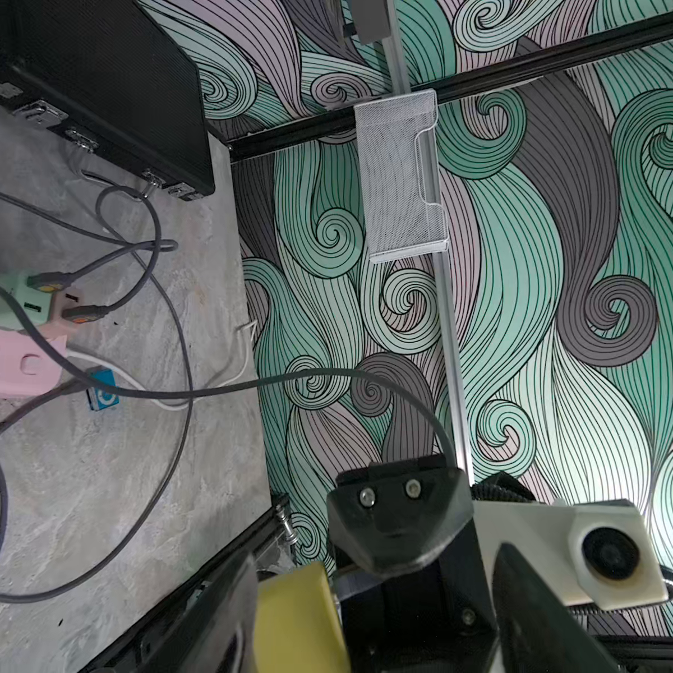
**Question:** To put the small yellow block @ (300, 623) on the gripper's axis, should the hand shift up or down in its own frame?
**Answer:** To aim directly at the small yellow block @ (300, 623), the end effector must shift, in its own frame, down.

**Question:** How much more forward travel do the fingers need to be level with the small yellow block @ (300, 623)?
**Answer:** The small yellow block @ (300, 623): 2.0 cm.

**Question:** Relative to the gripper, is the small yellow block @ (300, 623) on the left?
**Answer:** yes

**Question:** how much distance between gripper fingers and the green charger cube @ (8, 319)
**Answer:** The fingertips are 38.1 cm from the green charger cube @ (8, 319).

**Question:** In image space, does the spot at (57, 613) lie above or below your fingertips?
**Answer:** In the picture, the spot at (57, 613) is below the fingertips.

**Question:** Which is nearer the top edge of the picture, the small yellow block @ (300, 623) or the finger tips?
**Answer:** The finger tips are closer to the top edge than the small yellow block @ (300, 623).

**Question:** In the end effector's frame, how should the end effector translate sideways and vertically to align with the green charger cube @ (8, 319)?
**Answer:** In the end effector's frame, pointing the fingers straight at the green charger cube @ (8, 319) calls for a shift of 30.5 cm left and 3.6 cm down.

